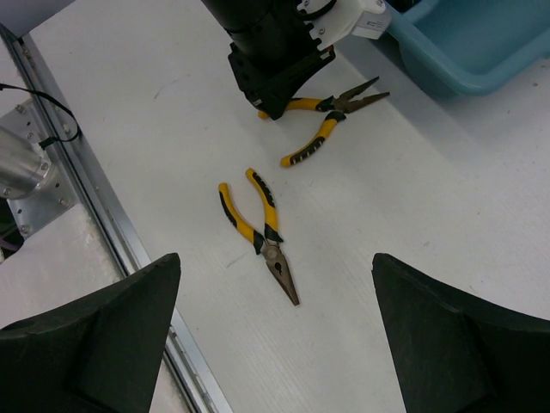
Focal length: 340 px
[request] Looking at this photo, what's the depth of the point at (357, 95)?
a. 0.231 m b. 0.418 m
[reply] b
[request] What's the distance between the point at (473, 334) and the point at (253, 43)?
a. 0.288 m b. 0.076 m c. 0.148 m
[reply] a
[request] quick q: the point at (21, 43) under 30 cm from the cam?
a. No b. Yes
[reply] a
